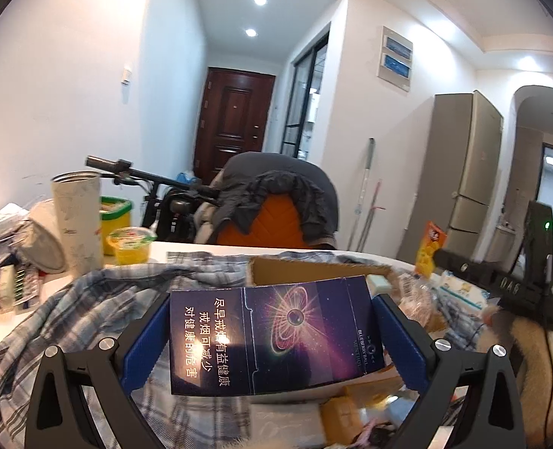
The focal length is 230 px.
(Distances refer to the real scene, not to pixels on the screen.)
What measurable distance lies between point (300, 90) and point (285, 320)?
2.889 meters

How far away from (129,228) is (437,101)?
7.201 ft

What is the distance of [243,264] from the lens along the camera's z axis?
0.441m

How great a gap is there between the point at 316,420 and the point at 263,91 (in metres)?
4.266

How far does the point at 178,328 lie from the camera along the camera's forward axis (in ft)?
0.290

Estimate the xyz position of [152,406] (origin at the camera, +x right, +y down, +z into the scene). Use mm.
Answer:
(-111, 162, 138)

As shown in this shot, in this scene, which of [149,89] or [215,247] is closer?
[215,247]

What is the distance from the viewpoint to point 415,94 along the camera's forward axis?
55.69 inches

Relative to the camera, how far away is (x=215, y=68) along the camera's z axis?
3284mm

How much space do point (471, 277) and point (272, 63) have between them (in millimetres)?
4310

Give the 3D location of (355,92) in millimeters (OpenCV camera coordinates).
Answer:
(549, -923, 1365)

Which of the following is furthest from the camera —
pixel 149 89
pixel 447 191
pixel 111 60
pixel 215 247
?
pixel 447 191

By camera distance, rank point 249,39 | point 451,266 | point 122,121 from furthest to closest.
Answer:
point 249,39 → point 122,121 → point 451,266

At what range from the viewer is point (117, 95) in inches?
33.49

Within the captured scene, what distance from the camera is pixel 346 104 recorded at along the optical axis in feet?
4.557

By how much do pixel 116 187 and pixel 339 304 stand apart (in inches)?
54.28

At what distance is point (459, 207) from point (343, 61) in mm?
1312

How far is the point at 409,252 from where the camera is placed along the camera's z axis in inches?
70.33

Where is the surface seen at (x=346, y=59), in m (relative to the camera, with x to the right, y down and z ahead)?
(0.491, -1.150, 1.264)

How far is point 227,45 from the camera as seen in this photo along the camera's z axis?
2816 mm

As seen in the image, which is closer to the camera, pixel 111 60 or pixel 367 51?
pixel 111 60

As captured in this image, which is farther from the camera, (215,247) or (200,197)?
(200,197)

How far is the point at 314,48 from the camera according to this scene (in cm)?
197.7
